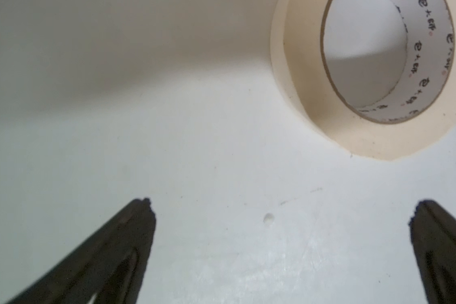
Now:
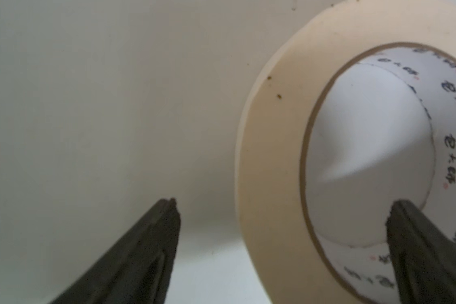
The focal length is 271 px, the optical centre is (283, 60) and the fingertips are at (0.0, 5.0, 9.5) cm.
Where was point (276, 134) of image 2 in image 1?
out of view
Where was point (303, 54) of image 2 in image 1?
out of view
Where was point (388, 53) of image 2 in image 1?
out of view
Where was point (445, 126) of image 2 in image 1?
[416, 35]
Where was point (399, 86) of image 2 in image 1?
[388, 6]
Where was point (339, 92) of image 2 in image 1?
[347, 0]
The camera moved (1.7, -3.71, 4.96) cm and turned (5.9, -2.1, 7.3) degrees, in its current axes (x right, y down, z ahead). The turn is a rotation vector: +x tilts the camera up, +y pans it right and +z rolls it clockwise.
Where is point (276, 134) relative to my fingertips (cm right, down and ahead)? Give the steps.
In image 1: out of view, so can't triangulate
Depth by eye ≈ 8.3 cm
Right of the camera ≈ -0.2 cm
Down from the camera ≈ 2.1 cm
Offset = (right, down, depth) - fingertips = (-0.2, 2.1, 8.3) - (0.0, 5.0, 9.5) = (-0.2, -2.9, -1.2) cm
Between the fingers? no
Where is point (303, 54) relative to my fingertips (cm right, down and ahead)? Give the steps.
In image 1: out of view, so can't triangulate
Depth by eye ≈ 8.8 cm
Right of the camera = (x - centre x) * depth / focal length = (303 - 283) * 8.8 / 271 = 0.6 cm
Down from the camera = (y - centre y) * depth / focal length = (54 - 60) * 8.8 / 271 = -0.2 cm
Offset = (right, down, depth) - fingertips = (0.6, -0.2, 8.8) - (0.0, 5.0, 9.5) = (0.6, -5.2, -0.7) cm
Between the fingers? no
